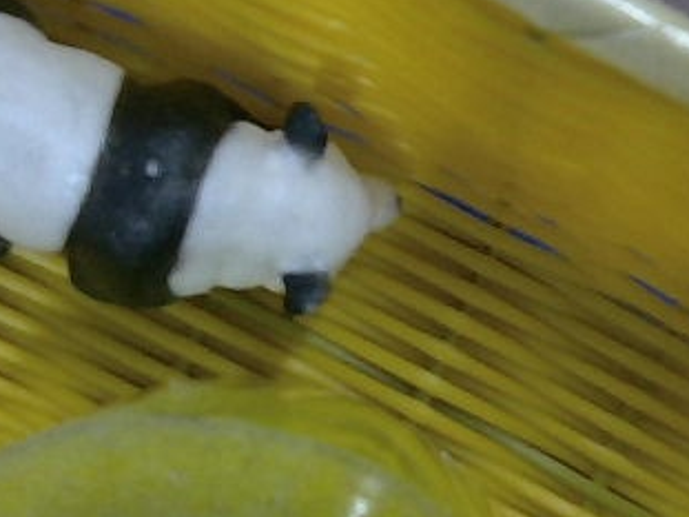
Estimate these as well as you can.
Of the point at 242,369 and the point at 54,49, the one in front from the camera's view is the point at 54,49.
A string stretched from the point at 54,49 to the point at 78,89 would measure 9 millimeters.
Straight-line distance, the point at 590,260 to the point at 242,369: 62 millimeters.
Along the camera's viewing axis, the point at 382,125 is 163 millimeters out.
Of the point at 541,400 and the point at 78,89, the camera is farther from the point at 541,400.
